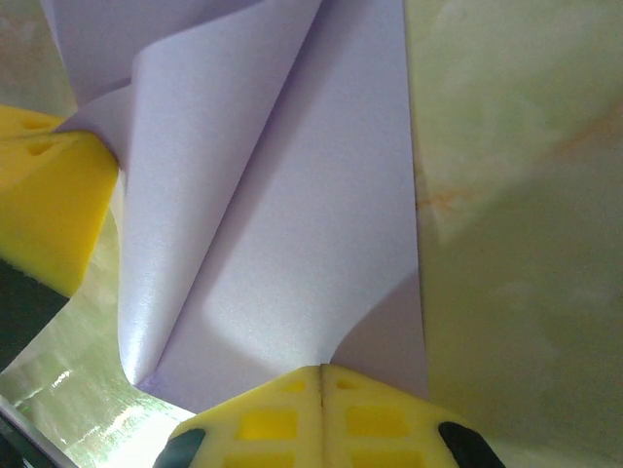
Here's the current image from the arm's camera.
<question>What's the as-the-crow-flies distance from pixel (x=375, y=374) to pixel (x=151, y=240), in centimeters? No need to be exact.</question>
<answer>Roughly 7 centimeters in a straight line.</answer>
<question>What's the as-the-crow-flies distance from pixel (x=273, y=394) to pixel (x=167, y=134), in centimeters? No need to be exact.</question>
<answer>Roughly 6 centimeters in a straight line.</answer>
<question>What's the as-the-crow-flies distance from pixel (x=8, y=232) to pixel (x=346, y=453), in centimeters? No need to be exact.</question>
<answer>Roughly 8 centimeters in a straight line.</answer>
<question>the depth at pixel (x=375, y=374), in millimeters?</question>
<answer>Roughly 84 millimeters from the viewpoint.</answer>
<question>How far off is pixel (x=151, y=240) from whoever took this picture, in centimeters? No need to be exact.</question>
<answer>10 centimeters, roughly.</answer>
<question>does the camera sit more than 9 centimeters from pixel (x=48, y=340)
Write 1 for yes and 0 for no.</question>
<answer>1</answer>
